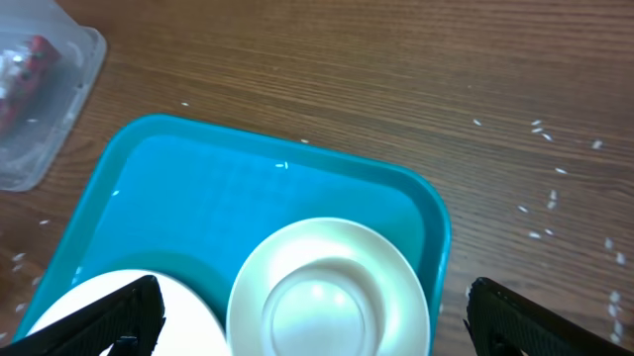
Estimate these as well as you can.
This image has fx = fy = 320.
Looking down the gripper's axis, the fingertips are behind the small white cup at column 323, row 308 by 43 mm.
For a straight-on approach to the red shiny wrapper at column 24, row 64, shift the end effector 288 mm left and 41 mm up.
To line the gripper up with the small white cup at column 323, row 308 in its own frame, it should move 4 mm right and 51 mm down.
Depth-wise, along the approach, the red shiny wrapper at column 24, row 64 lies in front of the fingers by 258 mm.
